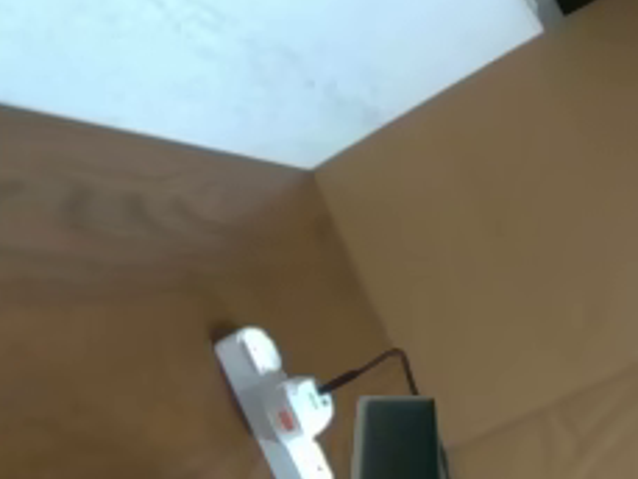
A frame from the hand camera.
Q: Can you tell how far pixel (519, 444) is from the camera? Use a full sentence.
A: The estimated depth of pixel (519, 444) from the camera is 43.9 inches.
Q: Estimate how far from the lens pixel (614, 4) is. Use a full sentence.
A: The estimated depth of pixel (614, 4) from the camera is 42.2 inches.
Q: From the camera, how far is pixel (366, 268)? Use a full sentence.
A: Along the camera's viewing axis, pixel (366, 268) is 47.6 inches out.
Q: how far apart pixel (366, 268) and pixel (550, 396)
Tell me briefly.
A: Straight-line distance, pixel (366, 268) to pixel (550, 396): 11.5 inches.
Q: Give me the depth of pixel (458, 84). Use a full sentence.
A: Pixel (458, 84) has a depth from the camera of 45.7 inches.
